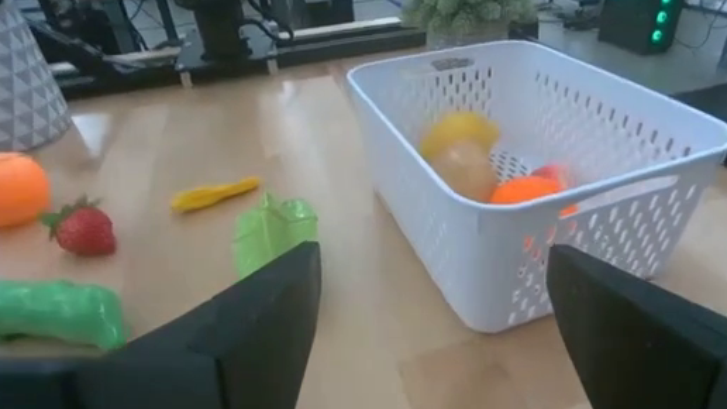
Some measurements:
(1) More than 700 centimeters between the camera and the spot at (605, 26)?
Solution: no
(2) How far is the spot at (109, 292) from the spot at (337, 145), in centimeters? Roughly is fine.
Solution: 22
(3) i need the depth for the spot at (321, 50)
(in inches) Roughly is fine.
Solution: 24
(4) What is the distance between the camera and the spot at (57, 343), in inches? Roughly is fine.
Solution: 10
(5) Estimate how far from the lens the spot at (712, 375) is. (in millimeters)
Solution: 60
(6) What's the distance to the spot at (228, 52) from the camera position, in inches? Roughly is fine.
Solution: 23
